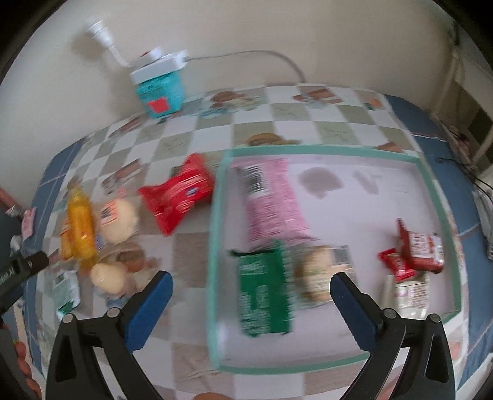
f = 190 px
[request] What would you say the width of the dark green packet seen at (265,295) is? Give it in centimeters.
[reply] Close to 4.3 centimeters.
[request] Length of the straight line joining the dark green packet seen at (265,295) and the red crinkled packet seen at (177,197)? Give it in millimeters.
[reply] Approximately 127 millimeters.
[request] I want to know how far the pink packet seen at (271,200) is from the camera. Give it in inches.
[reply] Approximately 6.8 inches.
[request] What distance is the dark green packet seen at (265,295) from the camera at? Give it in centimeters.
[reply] Somewhere near 14.5 centimeters.
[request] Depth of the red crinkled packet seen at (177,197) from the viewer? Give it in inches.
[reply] Close to 7.3 inches.
